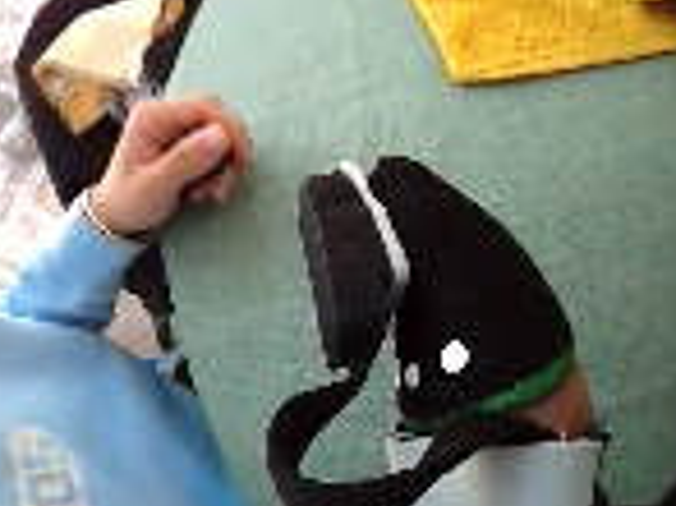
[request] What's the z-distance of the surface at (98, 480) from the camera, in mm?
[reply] Roughly 152 millimeters.
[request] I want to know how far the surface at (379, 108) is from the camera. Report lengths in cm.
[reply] Approximately 22.5 centimeters.
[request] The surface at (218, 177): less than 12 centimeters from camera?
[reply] nope
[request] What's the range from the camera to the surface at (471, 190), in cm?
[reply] 19.3 centimeters.
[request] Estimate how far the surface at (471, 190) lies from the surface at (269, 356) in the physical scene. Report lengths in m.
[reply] It's about 0.141 meters.
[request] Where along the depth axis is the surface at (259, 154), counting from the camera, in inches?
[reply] 9.9 inches, roughly.
